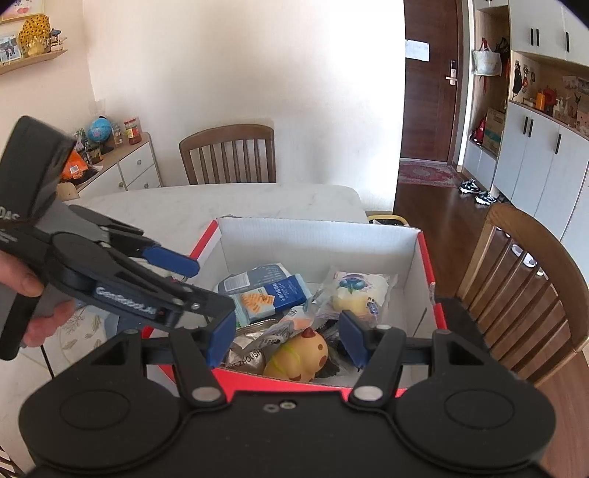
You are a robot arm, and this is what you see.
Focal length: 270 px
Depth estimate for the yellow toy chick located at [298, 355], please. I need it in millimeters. ~244 mm
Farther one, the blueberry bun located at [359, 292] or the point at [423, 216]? the point at [423, 216]
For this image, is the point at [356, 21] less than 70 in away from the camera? yep
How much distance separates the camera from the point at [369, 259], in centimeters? ~36.4 cm
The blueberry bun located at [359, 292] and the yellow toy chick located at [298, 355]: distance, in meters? ~0.106 m
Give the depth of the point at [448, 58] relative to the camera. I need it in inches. ~76.6 in
